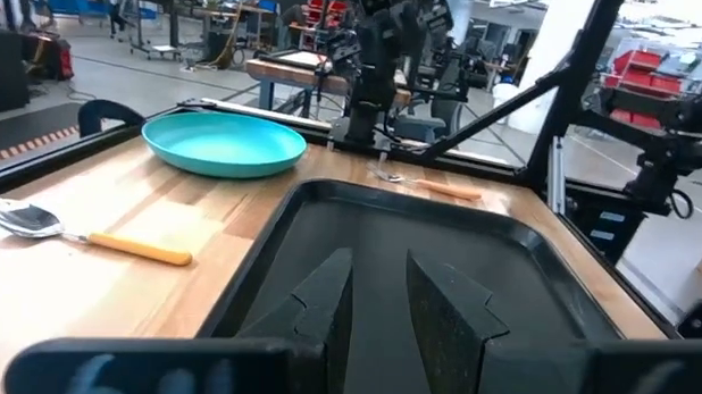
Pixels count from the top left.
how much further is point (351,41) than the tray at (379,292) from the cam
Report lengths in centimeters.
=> 20.5 cm.
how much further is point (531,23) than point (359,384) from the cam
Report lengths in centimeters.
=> 441.5 cm.
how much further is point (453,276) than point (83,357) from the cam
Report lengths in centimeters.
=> 5.0 cm.
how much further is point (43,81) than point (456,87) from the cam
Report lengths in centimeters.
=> 190.9 cm.
